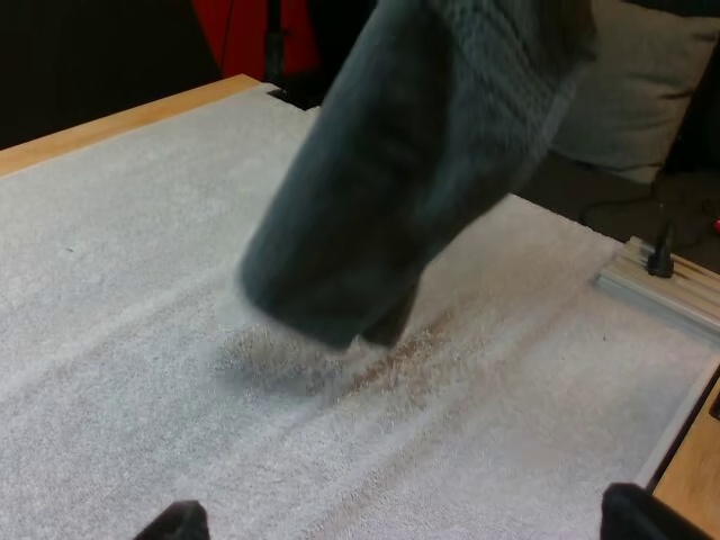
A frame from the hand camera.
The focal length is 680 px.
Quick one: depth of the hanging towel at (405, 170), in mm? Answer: 328
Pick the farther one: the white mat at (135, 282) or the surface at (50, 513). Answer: white mat at (135, 282)
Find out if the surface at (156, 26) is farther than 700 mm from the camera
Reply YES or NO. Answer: YES.
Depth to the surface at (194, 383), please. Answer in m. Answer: 0.467
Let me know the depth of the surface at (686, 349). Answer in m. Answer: 0.549
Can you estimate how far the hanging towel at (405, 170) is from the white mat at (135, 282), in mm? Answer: 292
